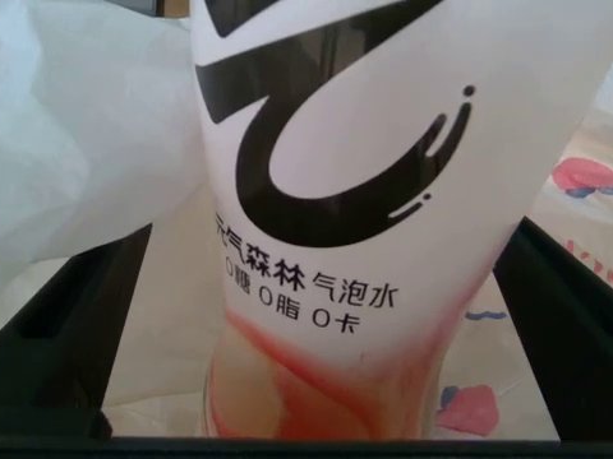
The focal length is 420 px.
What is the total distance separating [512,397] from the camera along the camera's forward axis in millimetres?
185

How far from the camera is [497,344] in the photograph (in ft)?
0.68

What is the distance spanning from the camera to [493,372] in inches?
7.68

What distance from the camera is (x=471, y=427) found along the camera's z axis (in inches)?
6.81

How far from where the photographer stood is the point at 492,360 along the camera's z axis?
20.1 centimetres

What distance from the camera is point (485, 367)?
198 mm

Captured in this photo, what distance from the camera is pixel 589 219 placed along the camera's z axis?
209 millimetres
